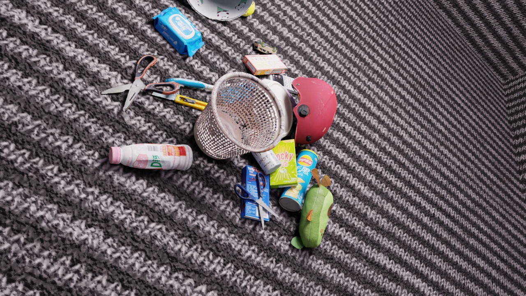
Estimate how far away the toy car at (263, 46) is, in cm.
137.7
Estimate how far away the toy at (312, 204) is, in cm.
116.1
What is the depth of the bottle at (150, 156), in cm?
93.7
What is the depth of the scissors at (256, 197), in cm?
108.6
